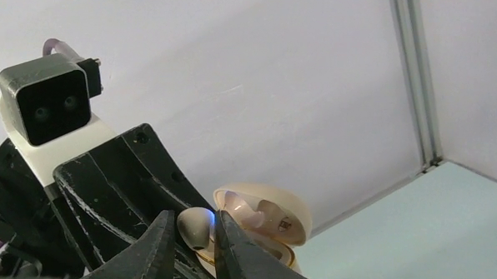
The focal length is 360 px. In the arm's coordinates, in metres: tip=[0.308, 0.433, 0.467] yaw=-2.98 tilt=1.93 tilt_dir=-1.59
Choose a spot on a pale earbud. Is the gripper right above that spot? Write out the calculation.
Pale earbud: pixel (197, 217)
Where the gripper would land: (201, 228)
Offset right in the image: about -0.001 m
Offset up in the image: about 0.006 m
Image right, in the arm's axes = (cos(yaw), sin(yaw)) = (cos(-2.98), sin(-2.98)) = (-0.987, -0.161)
Image up, in the arm's axes = (-sin(yaw), cos(yaw)) = (0.161, -0.987)
Move = offset right * image right + offset up * image up = -0.001 * (-0.987, -0.161) + 0.006 * (0.161, -0.987) = (0.002, -0.006) m
New position = tip + move = (0.308, 0.433) + (0.002, -0.006) = (0.310, 0.427) m
Length of the move = sqrt(0.002^2 + (-0.006)^2) = 0.006 m
Lined up (within 0.02 m)? 0.006 < 0.02, so yes
